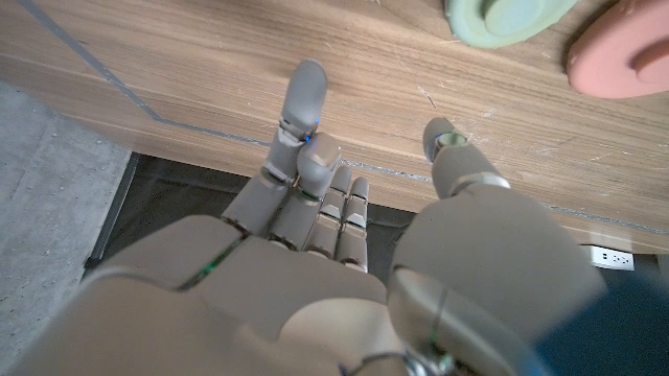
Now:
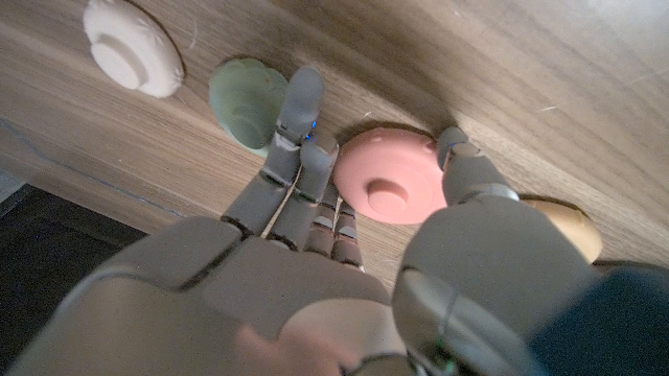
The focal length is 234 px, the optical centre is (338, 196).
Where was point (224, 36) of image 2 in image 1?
out of view
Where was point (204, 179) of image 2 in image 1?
[348, 102]
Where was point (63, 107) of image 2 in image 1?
[204, 55]
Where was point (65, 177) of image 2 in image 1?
[178, 136]
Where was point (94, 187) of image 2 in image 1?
[207, 140]
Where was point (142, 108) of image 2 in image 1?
[311, 28]
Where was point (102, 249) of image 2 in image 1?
[215, 195]
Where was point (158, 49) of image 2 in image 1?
out of view
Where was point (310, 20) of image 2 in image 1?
out of view
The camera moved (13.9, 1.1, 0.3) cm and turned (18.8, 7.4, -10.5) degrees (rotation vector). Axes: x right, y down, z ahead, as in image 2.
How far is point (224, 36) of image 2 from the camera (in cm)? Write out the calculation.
In image 1: out of view, so can't triangulate
Estimated depth ≈ 13.0 cm
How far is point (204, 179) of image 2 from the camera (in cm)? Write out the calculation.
In image 1: (348, 102)
Lens distortion: small, but non-square pixels can throw off triangulation
Estimated depth ≈ 26.7 cm
